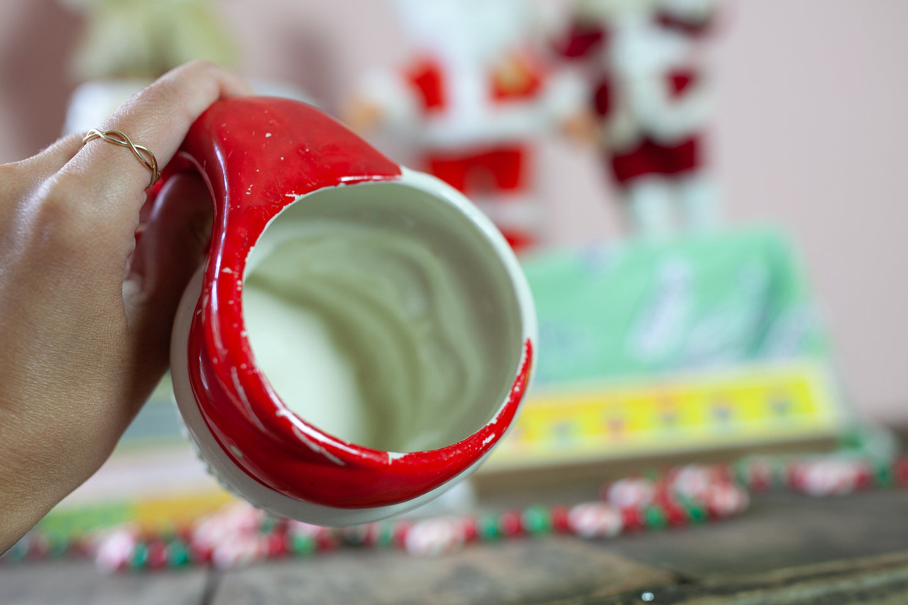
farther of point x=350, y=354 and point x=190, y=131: point x=350, y=354
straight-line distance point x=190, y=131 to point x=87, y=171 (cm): 3
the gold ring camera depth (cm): 24
